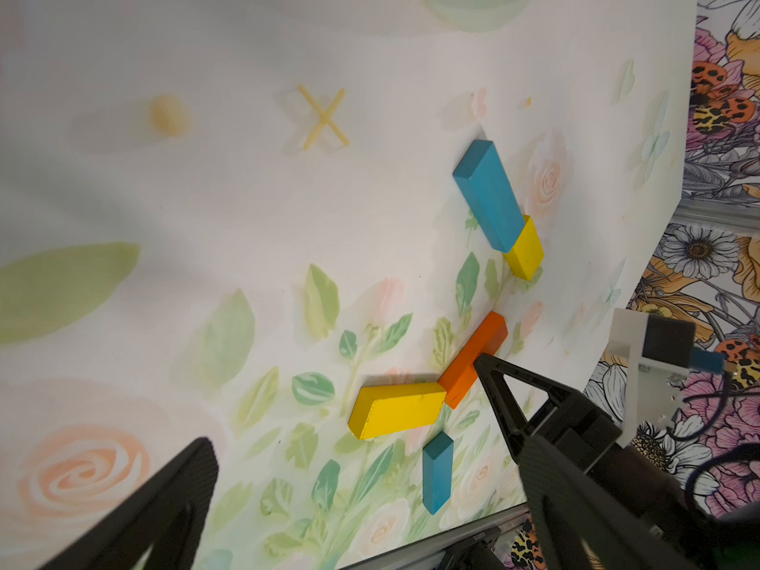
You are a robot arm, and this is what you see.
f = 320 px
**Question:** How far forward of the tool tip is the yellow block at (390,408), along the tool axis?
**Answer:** It's 3.9 inches.

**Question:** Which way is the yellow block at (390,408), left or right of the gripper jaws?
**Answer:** My answer: right.

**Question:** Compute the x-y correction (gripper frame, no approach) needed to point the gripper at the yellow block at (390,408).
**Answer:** It's 0.5 inches to the right and 3.6 inches down in the gripper's frame.

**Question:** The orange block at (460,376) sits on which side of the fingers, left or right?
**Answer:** My answer: right.

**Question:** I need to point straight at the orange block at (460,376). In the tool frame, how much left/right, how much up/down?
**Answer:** In gripper coordinates, pointing the fingers straight at the orange block at (460,376) calls for a shift of 2.9 inches to the right and 4.3 inches down.

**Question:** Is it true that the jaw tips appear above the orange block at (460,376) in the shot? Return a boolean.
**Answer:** False.

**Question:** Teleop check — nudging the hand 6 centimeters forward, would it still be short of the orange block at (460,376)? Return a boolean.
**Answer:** True

